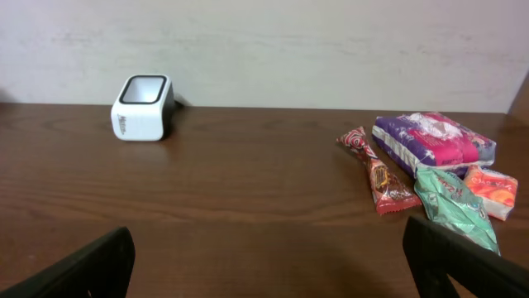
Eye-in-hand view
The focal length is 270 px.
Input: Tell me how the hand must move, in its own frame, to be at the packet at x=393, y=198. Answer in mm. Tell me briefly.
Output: Shift 163 millimetres right, 125 millimetres down and 207 millimetres forward.
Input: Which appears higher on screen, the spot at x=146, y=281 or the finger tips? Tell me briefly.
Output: The finger tips are higher in the image.
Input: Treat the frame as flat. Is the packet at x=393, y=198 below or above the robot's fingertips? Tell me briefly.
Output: The packet at x=393, y=198 appears above the robot's fingertips in the frame.
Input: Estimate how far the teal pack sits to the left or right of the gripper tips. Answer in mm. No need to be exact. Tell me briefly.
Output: Probably 213 millimetres right.
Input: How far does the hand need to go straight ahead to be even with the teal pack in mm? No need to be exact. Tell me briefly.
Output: Roughly 171 millimetres.
